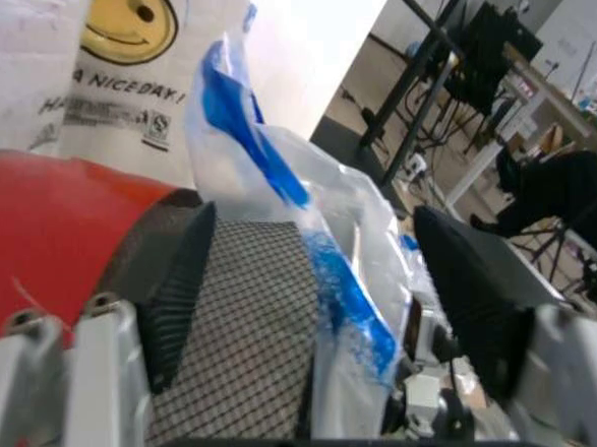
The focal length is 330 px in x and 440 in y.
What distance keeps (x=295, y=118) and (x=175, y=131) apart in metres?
0.314

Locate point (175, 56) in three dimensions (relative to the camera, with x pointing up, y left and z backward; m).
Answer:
(0.157, 0.153, -0.407)

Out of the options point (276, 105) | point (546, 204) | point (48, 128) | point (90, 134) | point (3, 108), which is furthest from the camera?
point (546, 204)

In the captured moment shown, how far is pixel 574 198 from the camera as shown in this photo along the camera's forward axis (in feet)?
6.587

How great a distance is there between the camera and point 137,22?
14.22 inches

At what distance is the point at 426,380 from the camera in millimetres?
292

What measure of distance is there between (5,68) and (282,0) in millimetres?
361

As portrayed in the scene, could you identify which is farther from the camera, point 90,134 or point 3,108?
point 90,134

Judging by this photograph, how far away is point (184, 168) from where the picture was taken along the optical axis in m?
0.514

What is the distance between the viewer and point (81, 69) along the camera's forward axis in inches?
14.23

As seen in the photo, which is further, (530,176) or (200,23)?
(530,176)

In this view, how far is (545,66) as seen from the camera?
4.078 metres

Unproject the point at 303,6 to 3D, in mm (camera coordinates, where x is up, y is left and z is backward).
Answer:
(267, -9, -542)

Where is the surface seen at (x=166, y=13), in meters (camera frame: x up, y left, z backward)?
(0.179, 0.150, -0.370)

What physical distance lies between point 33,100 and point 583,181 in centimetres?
253.6

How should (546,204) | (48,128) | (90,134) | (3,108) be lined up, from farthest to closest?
(546,204), (90,134), (48,128), (3,108)

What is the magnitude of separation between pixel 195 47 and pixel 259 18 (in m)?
0.130

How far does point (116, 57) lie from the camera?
37.0cm

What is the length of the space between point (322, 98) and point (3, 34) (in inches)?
23.01

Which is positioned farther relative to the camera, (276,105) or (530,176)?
(530,176)

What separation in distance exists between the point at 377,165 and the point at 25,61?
4.986 feet

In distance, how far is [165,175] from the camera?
508 millimetres

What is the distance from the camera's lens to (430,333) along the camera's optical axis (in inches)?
11.36
